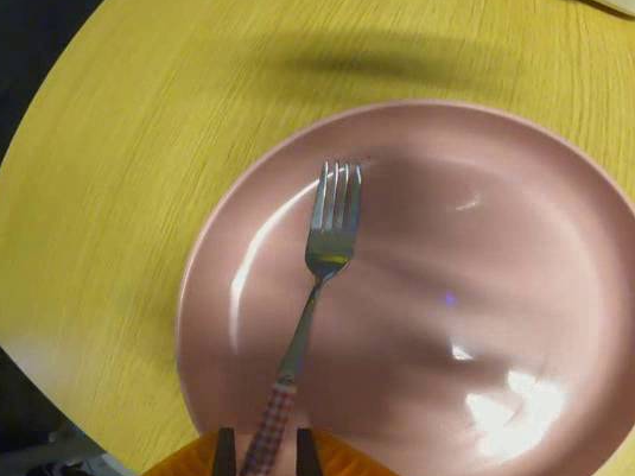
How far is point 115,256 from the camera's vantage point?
0.229m

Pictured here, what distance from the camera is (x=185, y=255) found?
0.694 ft

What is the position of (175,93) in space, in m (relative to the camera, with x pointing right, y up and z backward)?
(-0.095, 0.120, -0.243)

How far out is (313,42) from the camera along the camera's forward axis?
0.718 ft

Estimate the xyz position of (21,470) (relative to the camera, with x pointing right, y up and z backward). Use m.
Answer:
(-0.726, -0.648, -0.584)

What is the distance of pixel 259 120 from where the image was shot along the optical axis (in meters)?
0.216

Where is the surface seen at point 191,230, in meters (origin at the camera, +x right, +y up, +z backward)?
(-0.071, 0.006, -0.214)

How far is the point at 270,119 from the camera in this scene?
0.703ft

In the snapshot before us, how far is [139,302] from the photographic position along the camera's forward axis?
216 millimetres

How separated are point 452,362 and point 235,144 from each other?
0.574 feet

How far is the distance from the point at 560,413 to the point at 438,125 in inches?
6.16

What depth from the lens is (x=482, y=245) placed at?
164mm

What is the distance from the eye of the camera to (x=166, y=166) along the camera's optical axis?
230 mm

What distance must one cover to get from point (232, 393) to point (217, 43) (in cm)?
26.2

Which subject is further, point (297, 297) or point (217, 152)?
point (217, 152)

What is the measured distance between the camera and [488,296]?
0.159 meters

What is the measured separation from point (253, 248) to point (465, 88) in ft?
0.493

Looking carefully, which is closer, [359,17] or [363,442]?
[363,442]

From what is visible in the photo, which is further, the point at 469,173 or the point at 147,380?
the point at 147,380

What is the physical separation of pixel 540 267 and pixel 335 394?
115 millimetres

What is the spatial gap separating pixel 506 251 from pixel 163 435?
0.731ft
